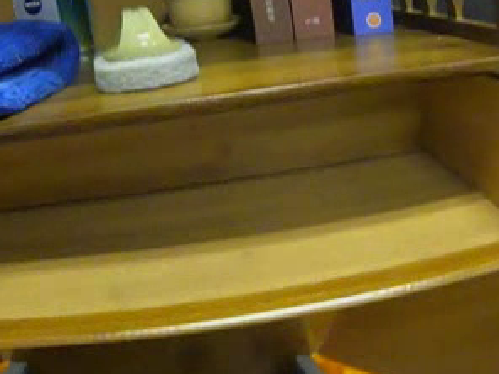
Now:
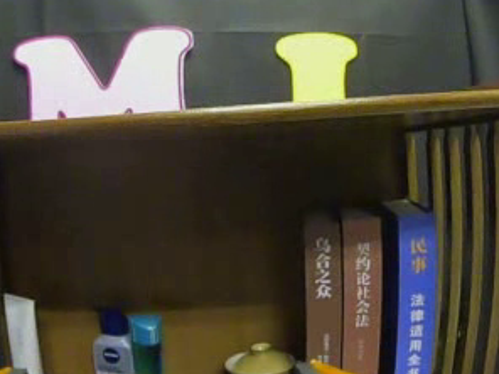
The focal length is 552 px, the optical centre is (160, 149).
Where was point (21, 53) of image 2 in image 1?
out of view
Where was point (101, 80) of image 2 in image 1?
out of view
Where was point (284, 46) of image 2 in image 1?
out of view
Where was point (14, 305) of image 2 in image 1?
out of view
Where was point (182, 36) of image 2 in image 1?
out of view
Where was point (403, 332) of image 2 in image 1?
out of view
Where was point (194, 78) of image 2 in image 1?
out of view
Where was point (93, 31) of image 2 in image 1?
out of view
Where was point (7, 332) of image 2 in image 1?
out of view
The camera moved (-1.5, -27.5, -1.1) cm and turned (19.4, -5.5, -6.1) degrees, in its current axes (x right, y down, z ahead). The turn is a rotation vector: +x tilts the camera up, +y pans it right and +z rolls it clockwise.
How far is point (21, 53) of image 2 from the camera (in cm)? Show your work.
In image 1: out of view, so can't triangulate
Depth by eye: about 104.9 cm
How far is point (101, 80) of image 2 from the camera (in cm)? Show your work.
In image 1: out of view, so can't triangulate
Depth by eye: about 104.6 cm
